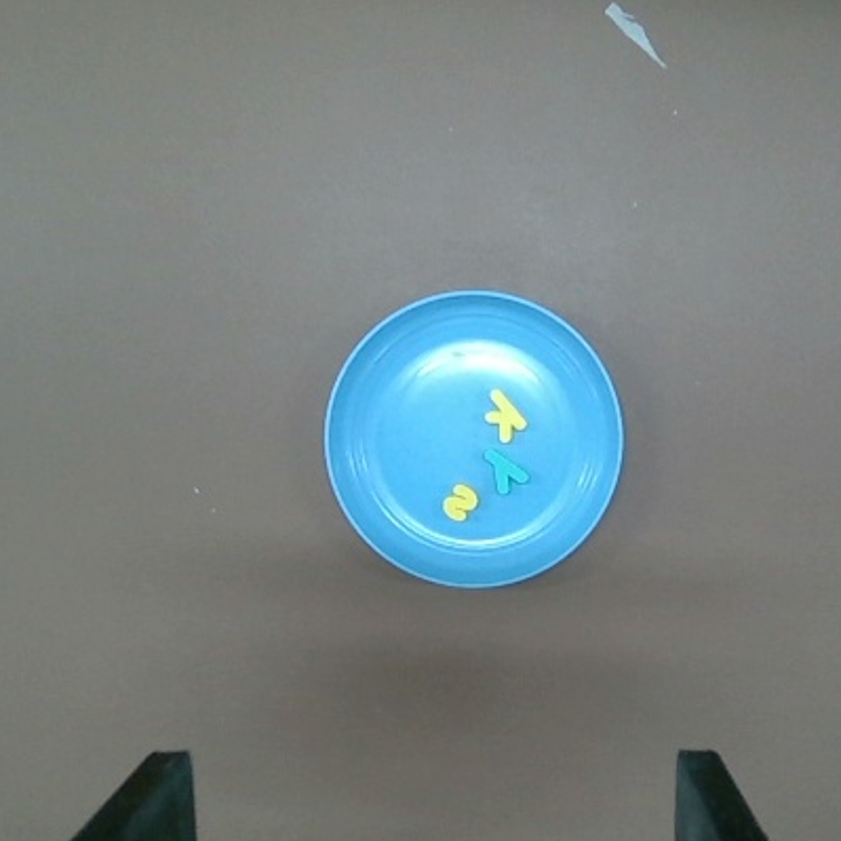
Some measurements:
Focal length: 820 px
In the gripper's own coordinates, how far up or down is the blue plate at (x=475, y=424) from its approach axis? 52 mm up
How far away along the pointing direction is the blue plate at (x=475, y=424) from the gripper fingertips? 399 mm
